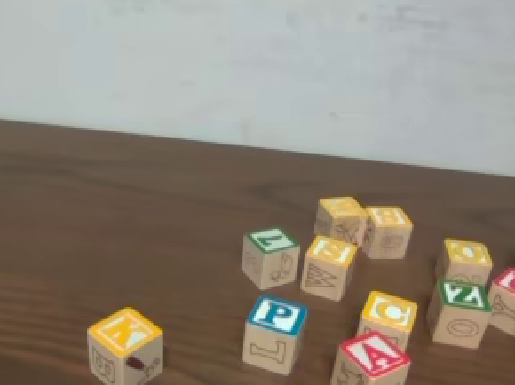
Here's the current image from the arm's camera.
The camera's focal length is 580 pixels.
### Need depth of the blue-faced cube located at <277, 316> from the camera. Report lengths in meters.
That's 0.331 meters.

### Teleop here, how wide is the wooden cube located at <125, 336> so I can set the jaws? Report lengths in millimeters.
43 millimeters wide.

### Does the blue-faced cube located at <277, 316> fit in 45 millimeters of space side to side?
yep

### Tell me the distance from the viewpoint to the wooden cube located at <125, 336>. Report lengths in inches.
I'd estimate 12.1 inches.

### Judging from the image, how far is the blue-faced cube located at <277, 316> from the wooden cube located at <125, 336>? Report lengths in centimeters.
Best guess: 8.7 centimeters.

